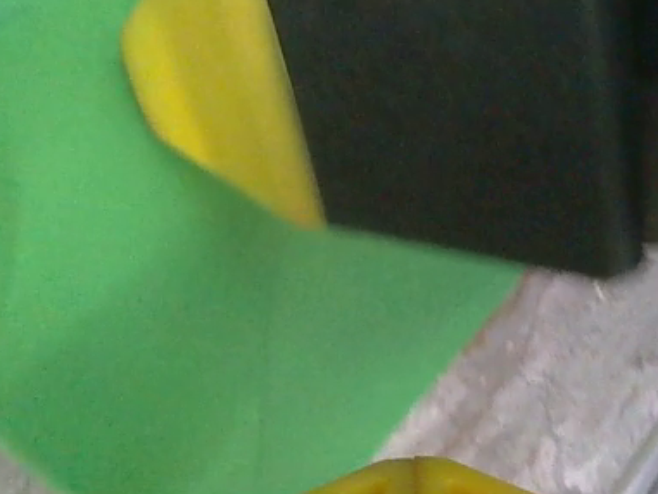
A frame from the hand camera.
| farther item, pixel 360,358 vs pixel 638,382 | pixel 638,382 |
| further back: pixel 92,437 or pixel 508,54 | pixel 92,437 |
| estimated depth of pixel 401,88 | 7 centimetres |
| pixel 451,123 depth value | 7 centimetres |
